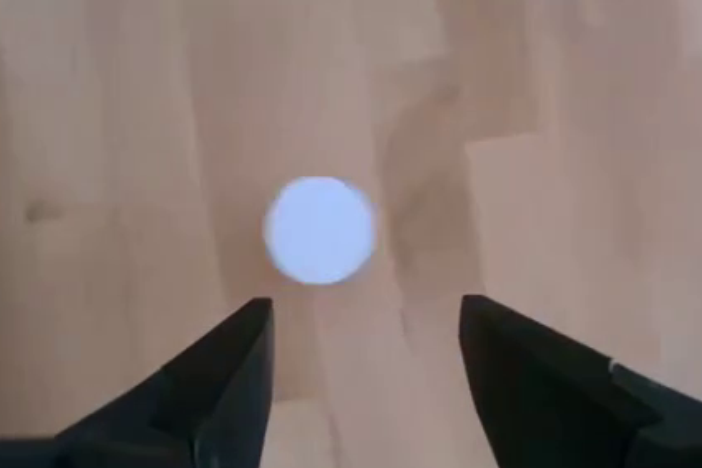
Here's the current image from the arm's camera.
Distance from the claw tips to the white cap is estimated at 4 inches.
